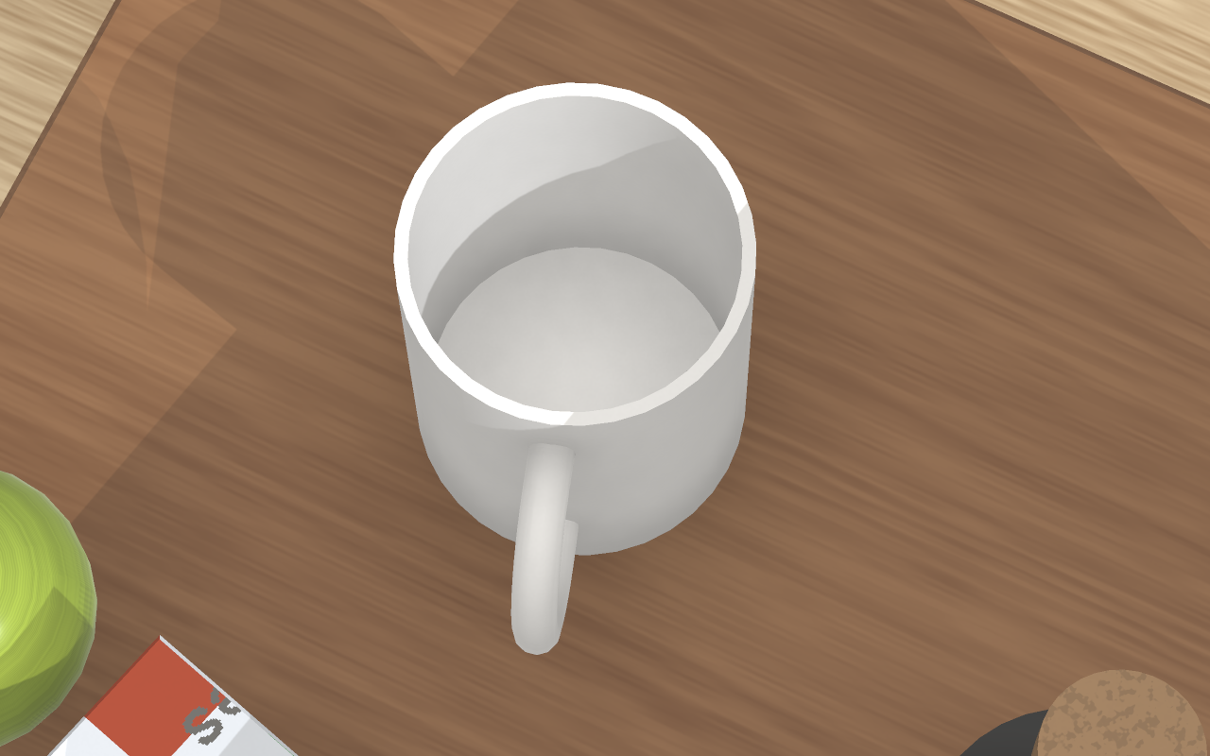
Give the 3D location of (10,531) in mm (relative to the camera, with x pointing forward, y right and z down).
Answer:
(1003, -131, 34)

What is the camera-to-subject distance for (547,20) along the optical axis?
1098 millimetres

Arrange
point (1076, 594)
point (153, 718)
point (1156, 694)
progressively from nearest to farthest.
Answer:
1. point (1156, 694)
2. point (153, 718)
3. point (1076, 594)

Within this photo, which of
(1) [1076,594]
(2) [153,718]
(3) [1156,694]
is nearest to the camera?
(3) [1156,694]

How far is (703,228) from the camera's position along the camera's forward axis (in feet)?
3.352

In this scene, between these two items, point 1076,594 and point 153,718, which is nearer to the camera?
point 153,718

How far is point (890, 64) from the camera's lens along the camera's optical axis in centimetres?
109.4

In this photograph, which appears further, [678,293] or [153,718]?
[678,293]

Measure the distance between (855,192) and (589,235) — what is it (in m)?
0.066

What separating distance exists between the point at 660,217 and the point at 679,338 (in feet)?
0.131

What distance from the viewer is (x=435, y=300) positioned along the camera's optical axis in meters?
1.044

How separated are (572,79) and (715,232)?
9.4 cm

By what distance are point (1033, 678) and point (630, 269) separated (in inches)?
5.30

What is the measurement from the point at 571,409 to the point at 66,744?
16.6 centimetres

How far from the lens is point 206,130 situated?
1090 millimetres

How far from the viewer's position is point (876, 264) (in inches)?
42.49

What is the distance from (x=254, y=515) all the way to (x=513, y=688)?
0.240 ft

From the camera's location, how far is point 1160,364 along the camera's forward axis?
3.514 feet

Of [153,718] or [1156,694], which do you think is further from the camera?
[153,718]

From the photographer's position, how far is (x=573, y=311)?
1.072 metres

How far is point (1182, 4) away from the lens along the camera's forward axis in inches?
68.92

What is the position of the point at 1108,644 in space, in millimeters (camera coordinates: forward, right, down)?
(1051, 116, 61)

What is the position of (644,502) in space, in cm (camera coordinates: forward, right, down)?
(102.6, 0.9, 2.8)
